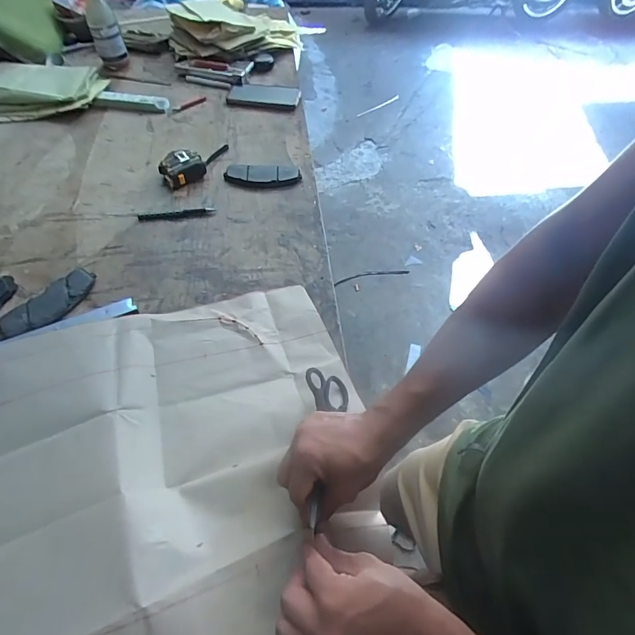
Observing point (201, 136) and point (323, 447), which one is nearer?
point (323, 447)

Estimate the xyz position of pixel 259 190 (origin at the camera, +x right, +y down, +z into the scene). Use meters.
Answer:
(-0.113, -0.247, 0.786)

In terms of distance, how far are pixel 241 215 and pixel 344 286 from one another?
3.571 ft

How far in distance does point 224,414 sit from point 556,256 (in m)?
0.404

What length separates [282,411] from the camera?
0.514 metres

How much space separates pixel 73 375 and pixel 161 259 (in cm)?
24.1

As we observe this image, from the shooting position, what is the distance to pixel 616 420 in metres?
0.216

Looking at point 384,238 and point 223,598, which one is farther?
point 384,238

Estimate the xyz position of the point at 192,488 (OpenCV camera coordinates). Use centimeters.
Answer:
(-14.1, 19.2, 45.6)

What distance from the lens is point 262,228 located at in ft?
2.394

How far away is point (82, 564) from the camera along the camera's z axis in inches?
15.41

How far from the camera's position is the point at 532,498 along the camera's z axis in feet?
0.928

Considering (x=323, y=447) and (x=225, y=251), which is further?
(x=225, y=251)

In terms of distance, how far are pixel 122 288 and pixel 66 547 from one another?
1.209 ft

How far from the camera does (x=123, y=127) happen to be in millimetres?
906

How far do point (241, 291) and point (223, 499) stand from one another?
31.2 centimetres

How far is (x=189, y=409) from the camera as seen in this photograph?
51.7 centimetres

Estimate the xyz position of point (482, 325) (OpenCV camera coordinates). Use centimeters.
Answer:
(15.4, 0.7, 37.7)

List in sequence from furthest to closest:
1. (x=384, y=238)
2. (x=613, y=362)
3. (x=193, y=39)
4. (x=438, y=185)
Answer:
1. (x=438, y=185)
2. (x=384, y=238)
3. (x=193, y=39)
4. (x=613, y=362)

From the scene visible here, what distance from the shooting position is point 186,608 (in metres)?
0.371

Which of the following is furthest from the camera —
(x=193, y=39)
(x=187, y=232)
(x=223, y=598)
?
(x=193, y=39)

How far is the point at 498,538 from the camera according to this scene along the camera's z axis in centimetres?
32.0

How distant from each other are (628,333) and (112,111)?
1098 mm
